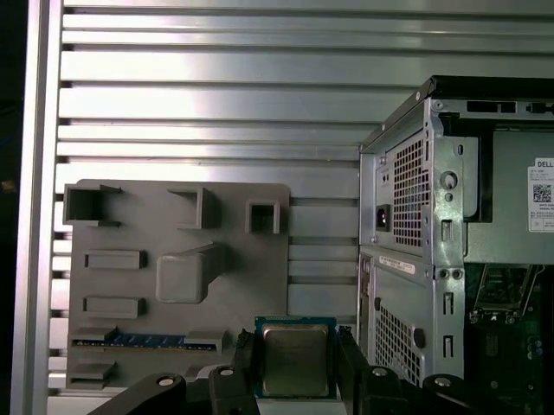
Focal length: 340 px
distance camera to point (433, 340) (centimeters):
18
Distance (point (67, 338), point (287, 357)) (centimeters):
28
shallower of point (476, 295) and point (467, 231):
point (467, 231)
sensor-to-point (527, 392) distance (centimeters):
33
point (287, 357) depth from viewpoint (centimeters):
15
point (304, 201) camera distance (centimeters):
35
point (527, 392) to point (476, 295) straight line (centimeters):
11
